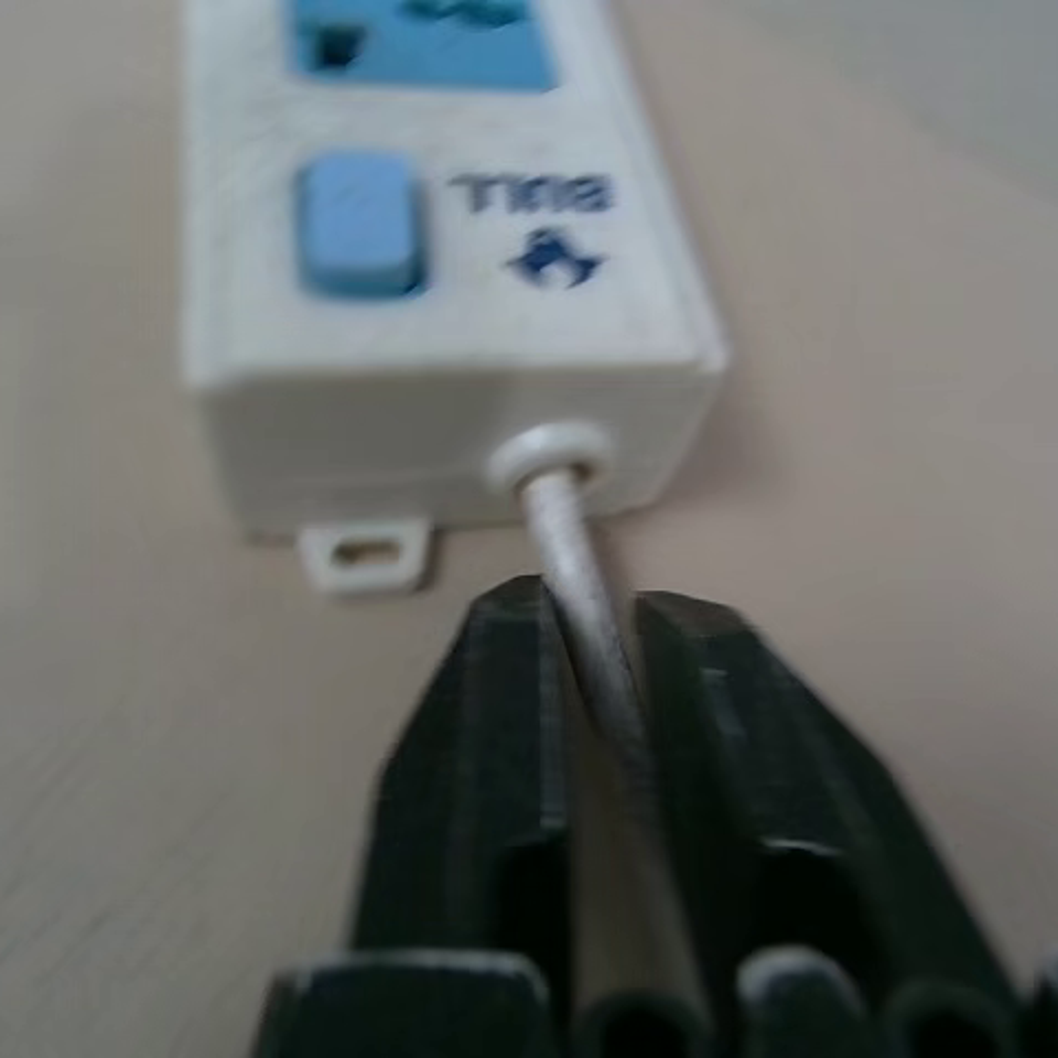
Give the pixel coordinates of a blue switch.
(360, 221)
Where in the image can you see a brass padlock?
There isn't a brass padlock in this view.
